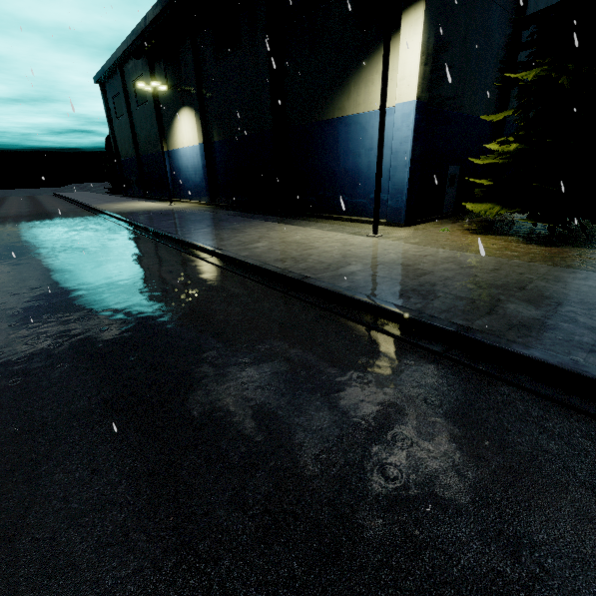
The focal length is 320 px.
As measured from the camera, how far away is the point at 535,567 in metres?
2.23

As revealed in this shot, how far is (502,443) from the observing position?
3.25m

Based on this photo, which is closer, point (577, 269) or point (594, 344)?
point (594, 344)

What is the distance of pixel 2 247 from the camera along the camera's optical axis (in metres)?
13.9

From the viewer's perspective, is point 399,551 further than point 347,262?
No

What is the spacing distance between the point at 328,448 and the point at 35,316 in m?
6.80

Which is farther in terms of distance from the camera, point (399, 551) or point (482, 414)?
point (482, 414)

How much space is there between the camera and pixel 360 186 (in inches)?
671

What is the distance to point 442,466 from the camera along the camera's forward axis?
3019 millimetres

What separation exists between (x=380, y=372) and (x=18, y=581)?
3.97m

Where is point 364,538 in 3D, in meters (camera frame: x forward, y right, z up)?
(2.44, 0.52, -1.86)

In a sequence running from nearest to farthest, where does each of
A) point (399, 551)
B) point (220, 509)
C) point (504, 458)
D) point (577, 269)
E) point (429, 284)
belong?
point (399, 551), point (220, 509), point (504, 458), point (429, 284), point (577, 269)

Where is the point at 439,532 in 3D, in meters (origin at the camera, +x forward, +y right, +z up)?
(2.47, 1.11, -1.83)

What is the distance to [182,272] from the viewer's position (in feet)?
31.2

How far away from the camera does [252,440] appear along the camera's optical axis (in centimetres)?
338

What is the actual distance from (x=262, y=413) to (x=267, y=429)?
27 cm

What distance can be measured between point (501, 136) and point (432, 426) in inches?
889

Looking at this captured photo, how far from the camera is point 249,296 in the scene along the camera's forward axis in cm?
747

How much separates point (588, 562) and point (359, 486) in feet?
5.38

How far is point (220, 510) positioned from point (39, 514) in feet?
5.04

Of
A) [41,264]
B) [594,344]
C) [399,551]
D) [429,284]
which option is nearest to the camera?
[399,551]

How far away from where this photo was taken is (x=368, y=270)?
8.25 meters

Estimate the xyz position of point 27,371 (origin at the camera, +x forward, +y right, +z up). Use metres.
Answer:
(4.74, -4.02, -1.10)
